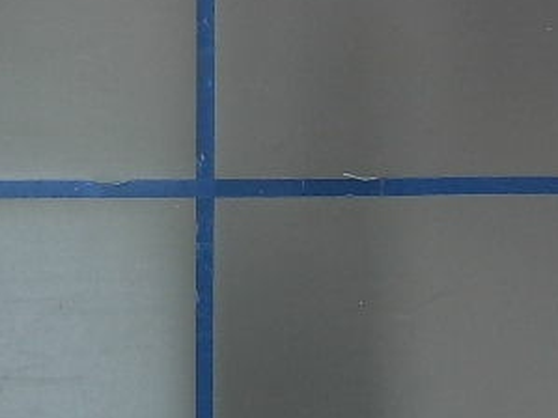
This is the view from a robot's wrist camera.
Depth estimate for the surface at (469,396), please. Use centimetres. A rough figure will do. 50
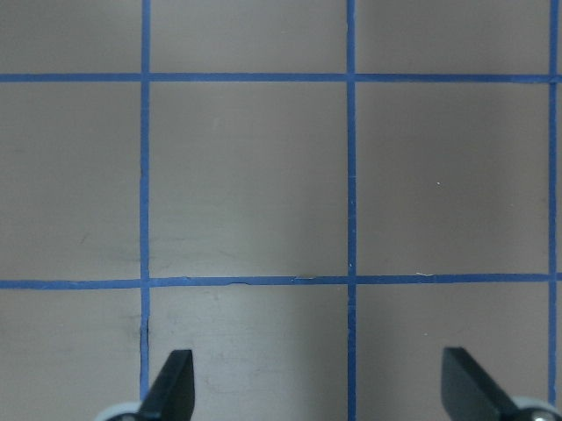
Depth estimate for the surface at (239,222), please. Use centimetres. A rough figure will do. 48
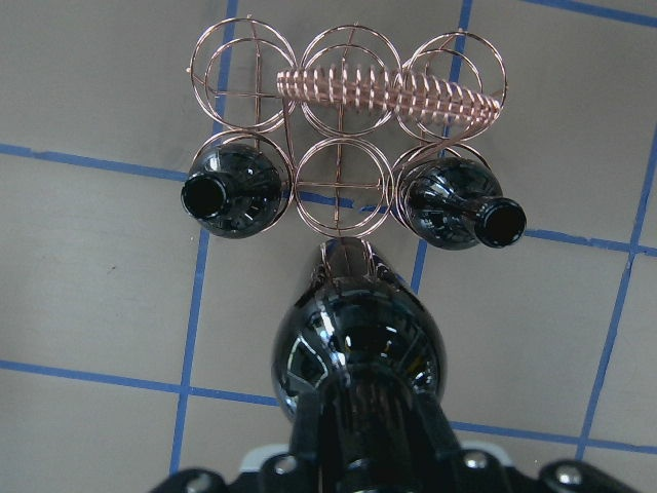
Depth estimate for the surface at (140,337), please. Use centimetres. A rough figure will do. 53
